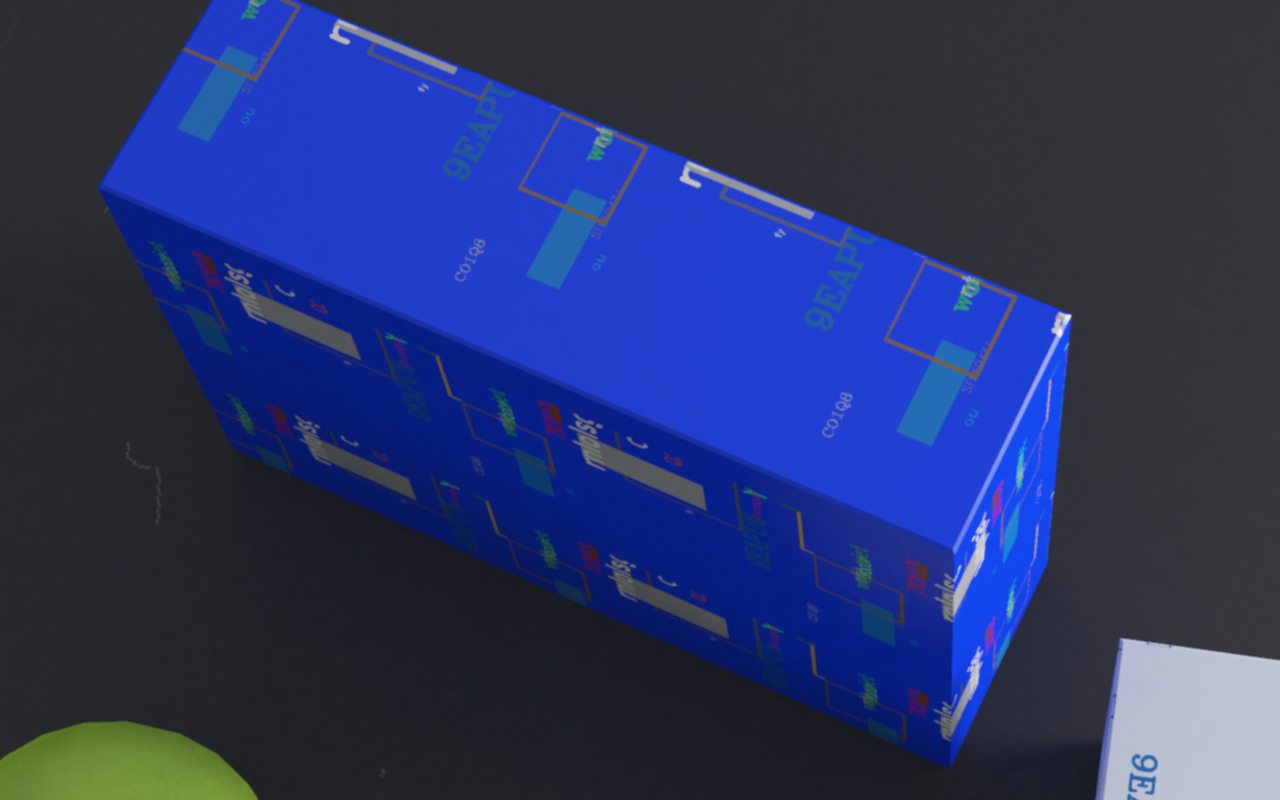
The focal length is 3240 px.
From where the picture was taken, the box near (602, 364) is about 67.9 cm away.
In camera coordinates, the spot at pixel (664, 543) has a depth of 74.2 cm.
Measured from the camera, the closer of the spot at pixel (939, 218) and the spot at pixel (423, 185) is the spot at pixel (423, 185).
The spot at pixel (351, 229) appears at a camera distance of 69.6 cm.
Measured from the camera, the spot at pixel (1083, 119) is 86.3 cm away.
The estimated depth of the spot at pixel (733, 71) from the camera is 87.7 cm.
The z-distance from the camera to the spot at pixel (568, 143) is 70.0 cm.
